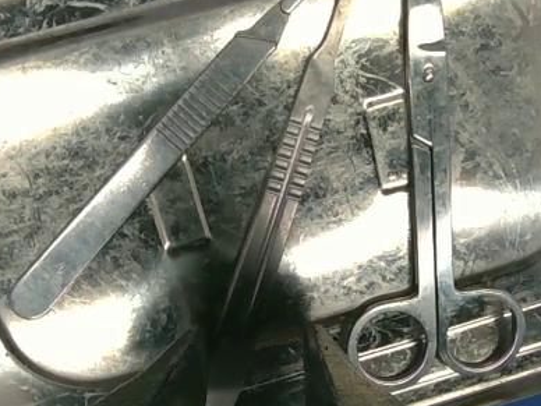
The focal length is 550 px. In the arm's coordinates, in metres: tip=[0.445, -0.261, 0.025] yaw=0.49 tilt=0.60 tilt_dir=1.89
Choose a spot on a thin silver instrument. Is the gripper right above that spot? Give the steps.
Thin silver instrument: at (49, 276)
Going straight down, the gripper lands at: (255, 328)
Offset right in the picture ≈ -0.053 m
Offset up in the picture ≈ 0.017 m
Picture right, in the arm's axes = (cos(yaw), sin(yaw)) = (cos(0.49), sin(0.49)) = (0.882, 0.471)
Picture up, in the arm's axes = (-sin(yaw), cos(yaw)) = (-0.471, 0.882)
Move = offset right × picture right + offset up × picture up = -0.053 × (0.882, 0.471) + 0.017 × (-0.471, 0.882) = (-0.055, -0.010) m
New position = tip + move = (0.445, -0.261) + (-0.055, -0.010) = (0.390, -0.271) m
Length of the move = √((-0.055)² + (-0.010)²) = 0.056 m
Lined up (within 0.02 m)? 0.056 ≥ 0.02, so no
